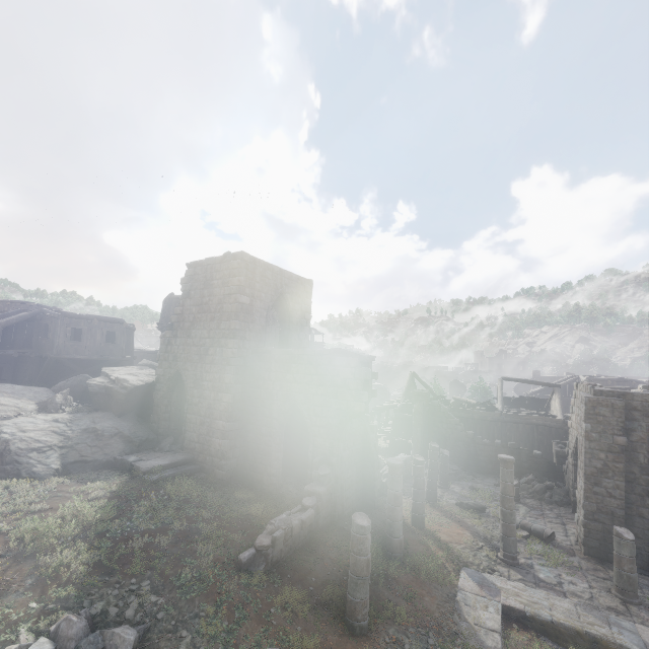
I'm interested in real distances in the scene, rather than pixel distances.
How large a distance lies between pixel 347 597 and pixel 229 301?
11.9m

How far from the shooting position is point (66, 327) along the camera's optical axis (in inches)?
886

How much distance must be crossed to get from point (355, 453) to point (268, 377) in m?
5.25

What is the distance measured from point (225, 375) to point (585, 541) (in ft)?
55.2

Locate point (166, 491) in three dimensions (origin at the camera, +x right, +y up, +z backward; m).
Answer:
(-5.91, -6.25, -12.16)

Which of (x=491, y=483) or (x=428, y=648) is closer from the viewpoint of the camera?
(x=428, y=648)

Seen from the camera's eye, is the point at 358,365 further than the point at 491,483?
No

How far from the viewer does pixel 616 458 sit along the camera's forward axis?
13.2 meters

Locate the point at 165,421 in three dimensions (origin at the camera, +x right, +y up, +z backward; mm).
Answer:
(-8360, -5101, -17094)

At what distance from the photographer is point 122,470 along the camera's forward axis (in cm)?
1424

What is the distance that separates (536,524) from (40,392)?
1036 inches

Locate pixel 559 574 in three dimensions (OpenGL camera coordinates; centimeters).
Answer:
(872, -928, -1205)

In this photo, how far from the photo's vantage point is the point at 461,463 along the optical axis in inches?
977

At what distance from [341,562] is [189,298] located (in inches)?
536

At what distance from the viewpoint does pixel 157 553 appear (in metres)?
8.82

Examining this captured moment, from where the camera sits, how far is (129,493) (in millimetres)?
11547

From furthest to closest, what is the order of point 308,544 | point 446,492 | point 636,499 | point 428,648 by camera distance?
point 446,492, point 636,499, point 308,544, point 428,648

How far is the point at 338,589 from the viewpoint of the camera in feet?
30.7

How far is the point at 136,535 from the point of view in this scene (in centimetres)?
927

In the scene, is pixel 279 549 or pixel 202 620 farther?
pixel 279 549

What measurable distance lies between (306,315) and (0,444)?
47.2ft

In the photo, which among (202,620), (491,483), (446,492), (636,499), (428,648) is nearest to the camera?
(202,620)

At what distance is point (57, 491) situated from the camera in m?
11.2
